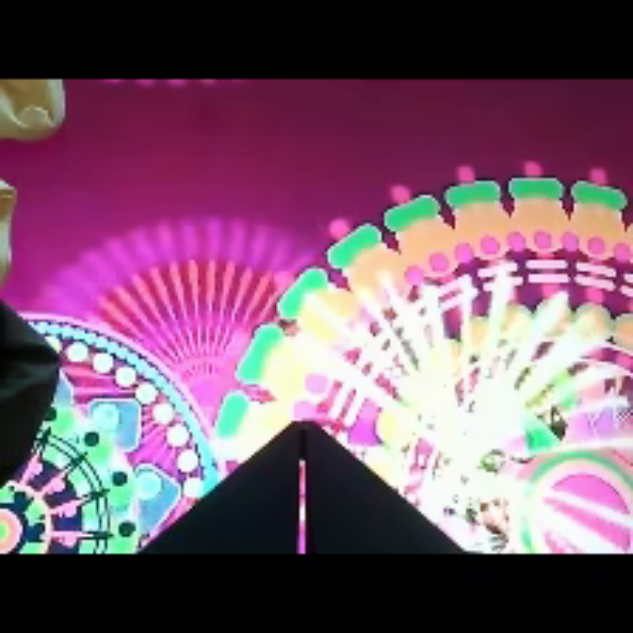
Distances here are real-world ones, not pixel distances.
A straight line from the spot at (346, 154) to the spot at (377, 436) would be 24.9 cm long.
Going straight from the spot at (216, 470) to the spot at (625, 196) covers 43.5 cm.
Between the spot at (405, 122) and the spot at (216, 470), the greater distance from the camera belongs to the spot at (405, 122).
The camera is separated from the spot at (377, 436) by 54.1 cm.
